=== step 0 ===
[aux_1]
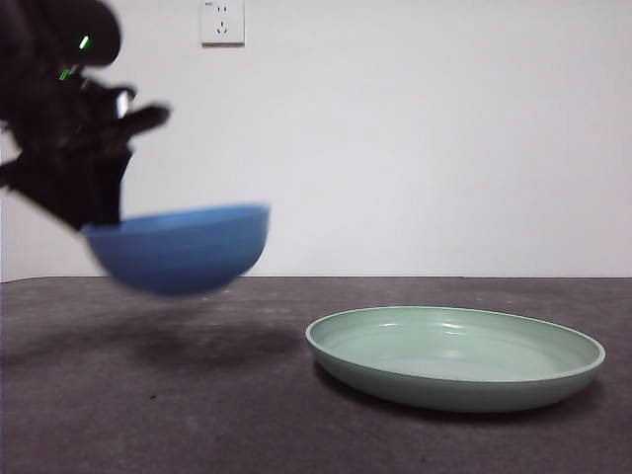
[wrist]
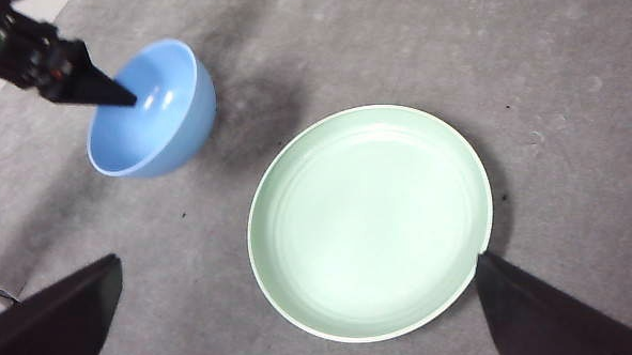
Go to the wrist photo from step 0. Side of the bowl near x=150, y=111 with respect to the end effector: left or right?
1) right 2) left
2) left
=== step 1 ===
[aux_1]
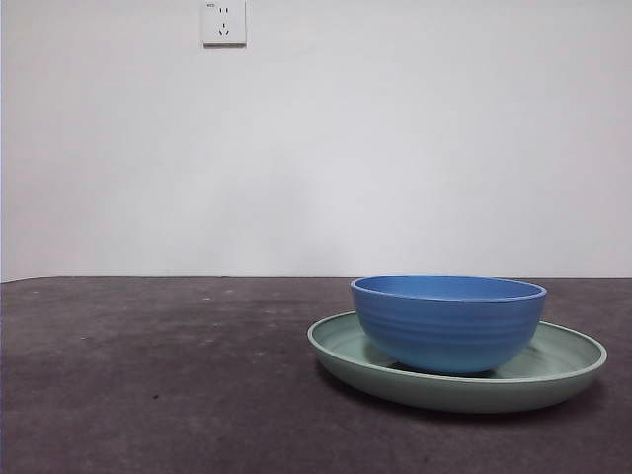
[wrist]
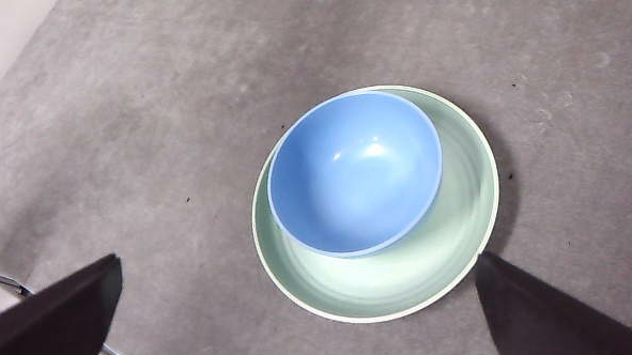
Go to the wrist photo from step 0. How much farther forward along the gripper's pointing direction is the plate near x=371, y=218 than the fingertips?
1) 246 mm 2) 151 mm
1) 246 mm
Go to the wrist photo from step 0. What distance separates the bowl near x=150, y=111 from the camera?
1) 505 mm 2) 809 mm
1) 505 mm
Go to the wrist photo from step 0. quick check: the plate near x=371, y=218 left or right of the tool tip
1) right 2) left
1) right
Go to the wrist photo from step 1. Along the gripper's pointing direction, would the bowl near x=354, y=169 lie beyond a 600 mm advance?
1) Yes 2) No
2) No
